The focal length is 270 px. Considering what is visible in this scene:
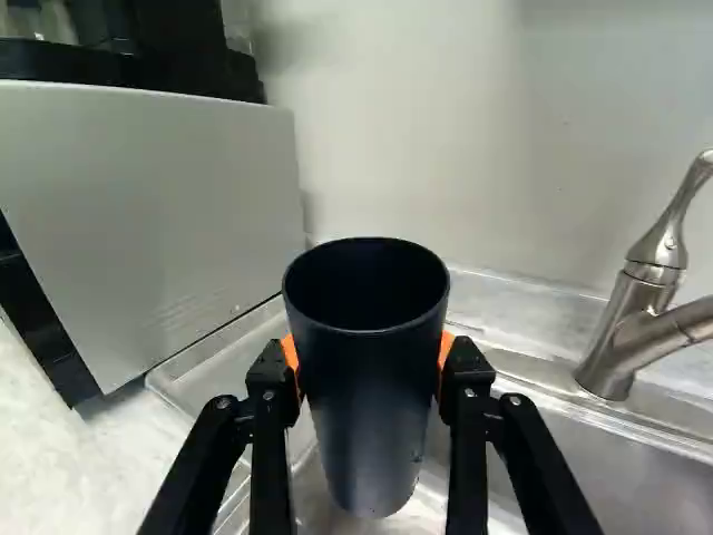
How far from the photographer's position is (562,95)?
0.316 meters

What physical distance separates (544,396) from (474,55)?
0.440 m

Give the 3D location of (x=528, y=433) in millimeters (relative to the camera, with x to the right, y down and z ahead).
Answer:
(64, 61, 104)

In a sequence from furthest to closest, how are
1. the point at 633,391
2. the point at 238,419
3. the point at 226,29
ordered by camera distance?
the point at 226,29
the point at 633,391
the point at 238,419

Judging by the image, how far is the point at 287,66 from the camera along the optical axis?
0.467 m

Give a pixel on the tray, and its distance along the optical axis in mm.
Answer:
(213,338), 385 mm

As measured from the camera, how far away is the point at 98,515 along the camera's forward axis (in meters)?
0.210

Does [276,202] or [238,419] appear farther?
[276,202]

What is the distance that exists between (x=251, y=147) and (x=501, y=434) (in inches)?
16.50

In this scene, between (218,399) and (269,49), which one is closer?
(218,399)

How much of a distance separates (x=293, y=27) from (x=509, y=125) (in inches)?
15.21

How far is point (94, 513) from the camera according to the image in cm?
21.1

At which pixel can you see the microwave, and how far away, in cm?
(146,223), 28.3 cm

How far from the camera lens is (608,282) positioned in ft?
1.198

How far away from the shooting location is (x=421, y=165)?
424 millimetres

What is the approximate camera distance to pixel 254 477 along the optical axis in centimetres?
9.0

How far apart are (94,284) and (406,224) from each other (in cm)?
41.2

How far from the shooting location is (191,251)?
334 mm

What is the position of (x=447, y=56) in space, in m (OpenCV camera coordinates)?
(0.109, -0.297, 0.356)
